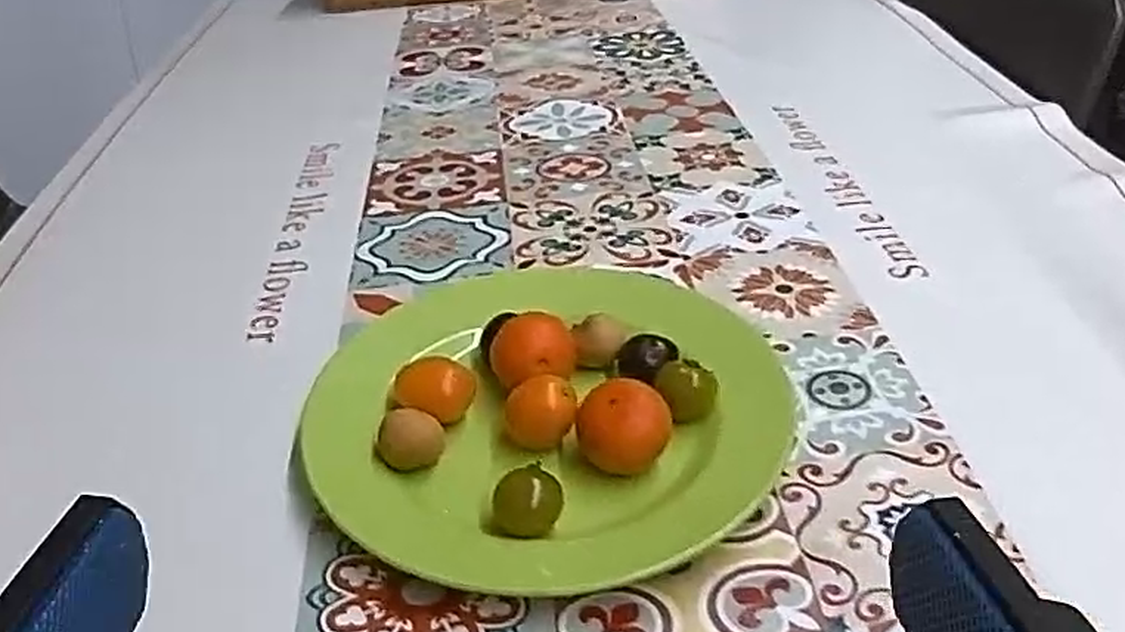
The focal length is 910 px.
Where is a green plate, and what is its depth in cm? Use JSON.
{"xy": [425, 524], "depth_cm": 35.2}
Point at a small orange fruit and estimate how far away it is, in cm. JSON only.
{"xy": [622, 418], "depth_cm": 36.7}
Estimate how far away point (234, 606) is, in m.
0.33
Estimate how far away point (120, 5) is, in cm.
192.3
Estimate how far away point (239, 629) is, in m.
0.32
